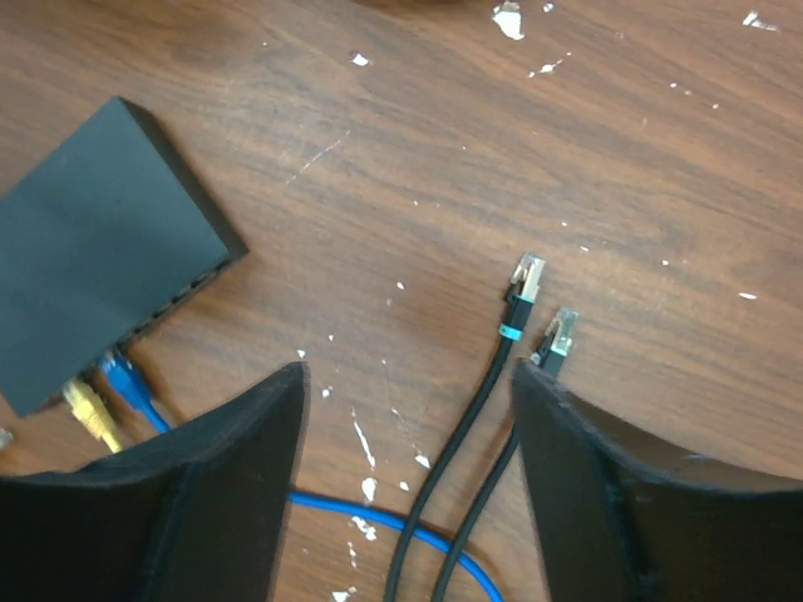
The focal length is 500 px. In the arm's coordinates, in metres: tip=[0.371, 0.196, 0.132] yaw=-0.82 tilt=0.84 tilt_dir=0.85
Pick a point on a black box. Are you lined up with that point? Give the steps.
Black box: at (113, 232)
Going straight down, the gripper lands at: (434, 332)
Error right in the image ~ -0.166 m
Error up in the image ~ 0.052 m
Image right, in the arm's axes = (cos(yaw), sin(yaw)) = (cos(-0.82), sin(-0.82)) = (0.682, -0.731)
Image up, in the arm's axes = (-sin(yaw), cos(yaw)) = (0.731, 0.682)
Move = error right * image right + error up * image up = -0.166 * (0.682, -0.731) + 0.052 * (0.731, 0.682) = (-0.075, 0.157) m
Target = tip + move = (0.371, 0.196) + (-0.075, 0.157) = (0.296, 0.353) m
Distance to move = sqrt((-0.075)**2 + 0.157**2) = 0.174 m
Lined up (within 0.02 m)? 0.174 >= 0.02, so no
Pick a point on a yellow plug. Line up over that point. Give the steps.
Yellow plug: at (88, 406)
Going straight down, the gripper lands at: (434, 332)
Error right in the image ~ -0.195 m
Error up in the image ~ -0.044 m
Image right, in the arm's axes = (cos(yaw), sin(yaw)) = (cos(-0.82), sin(-0.82)) = (0.682, -0.731)
Image up, in the arm's axes = (-sin(yaw), cos(yaw)) = (0.731, 0.682)
Move = error right * image right + error up * image up = -0.195 * (0.682, -0.731) + (-0.044) * (0.731, 0.682) = (-0.165, 0.113) m
Target = tip + move = (0.371, 0.196) + (-0.165, 0.113) = (0.206, 0.309) m
Distance to move = sqrt((-0.165)**2 + 0.113**2) = 0.200 m
Lined up to begin with (within 0.02 m)? 0.200 >= 0.02, so no
